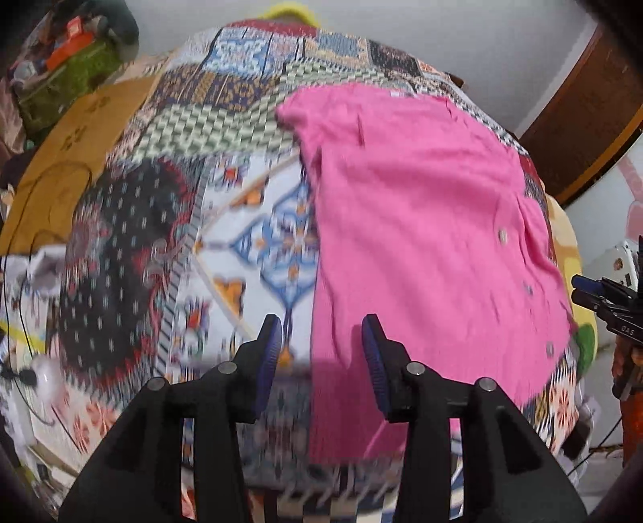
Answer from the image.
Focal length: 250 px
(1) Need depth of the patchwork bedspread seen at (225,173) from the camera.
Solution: 21.2 centimeters
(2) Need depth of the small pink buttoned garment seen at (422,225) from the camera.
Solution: 17.4 centimeters
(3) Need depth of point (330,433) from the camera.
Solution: 10.4 centimeters
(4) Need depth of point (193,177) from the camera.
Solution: 21.4 centimeters
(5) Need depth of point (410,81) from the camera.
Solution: 34.1 centimeters
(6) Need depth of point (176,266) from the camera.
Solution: 17.9 centimeters
